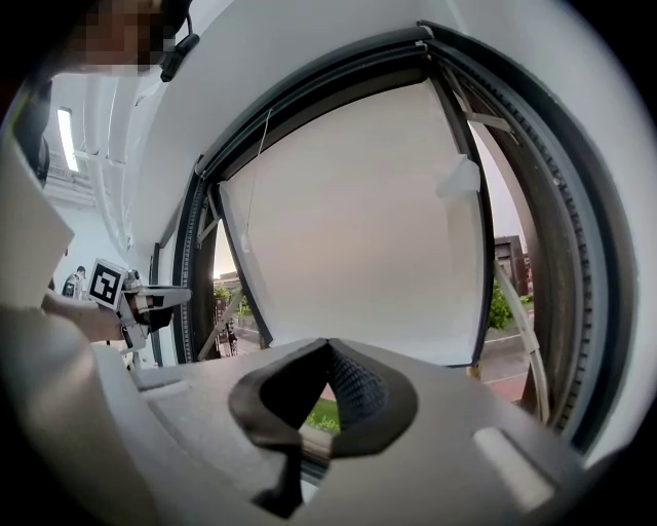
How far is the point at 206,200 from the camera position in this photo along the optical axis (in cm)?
49.9

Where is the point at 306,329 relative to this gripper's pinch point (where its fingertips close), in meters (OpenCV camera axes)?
(-0.076, 0.200, 0.449)

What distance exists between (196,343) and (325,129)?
0.792 metres

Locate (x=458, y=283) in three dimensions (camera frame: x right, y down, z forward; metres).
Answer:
(0.312, 0.050, 0.307)

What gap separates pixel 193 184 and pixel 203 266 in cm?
33.8

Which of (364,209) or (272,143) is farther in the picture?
(272,143)

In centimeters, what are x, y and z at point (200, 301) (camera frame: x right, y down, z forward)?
(-45.9, 14.2, 45.7)

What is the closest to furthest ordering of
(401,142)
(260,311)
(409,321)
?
1. (401,142)
2. (409,321)
3. (260,311)

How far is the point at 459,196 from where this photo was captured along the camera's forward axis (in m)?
0.264

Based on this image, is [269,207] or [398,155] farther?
[269,207]

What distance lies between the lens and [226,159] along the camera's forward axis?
423mm

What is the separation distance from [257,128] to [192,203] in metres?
0.370

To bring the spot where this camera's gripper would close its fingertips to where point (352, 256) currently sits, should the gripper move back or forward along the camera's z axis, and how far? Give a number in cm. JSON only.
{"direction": "forward", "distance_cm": 30.5}

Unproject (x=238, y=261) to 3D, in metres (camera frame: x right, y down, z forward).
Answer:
(-0.370, -0.003, 0.589)

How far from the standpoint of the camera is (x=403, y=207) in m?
0.327

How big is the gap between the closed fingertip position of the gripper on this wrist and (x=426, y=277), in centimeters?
34.1

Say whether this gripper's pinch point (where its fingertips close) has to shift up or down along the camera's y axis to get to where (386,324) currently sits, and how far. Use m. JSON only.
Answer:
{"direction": "down", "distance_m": 0.127}

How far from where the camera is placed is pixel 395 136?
0.951ft

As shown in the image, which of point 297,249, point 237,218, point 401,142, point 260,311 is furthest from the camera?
point 260,311

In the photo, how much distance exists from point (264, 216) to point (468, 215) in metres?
0.586

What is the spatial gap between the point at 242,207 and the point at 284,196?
21.3 centimetres

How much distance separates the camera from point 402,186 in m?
0.316

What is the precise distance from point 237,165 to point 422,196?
62.1 cm

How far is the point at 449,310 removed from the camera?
0.329 meters

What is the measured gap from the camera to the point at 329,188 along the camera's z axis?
0.391m

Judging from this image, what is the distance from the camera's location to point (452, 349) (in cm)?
33.7

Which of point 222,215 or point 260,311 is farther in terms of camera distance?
point 260,311
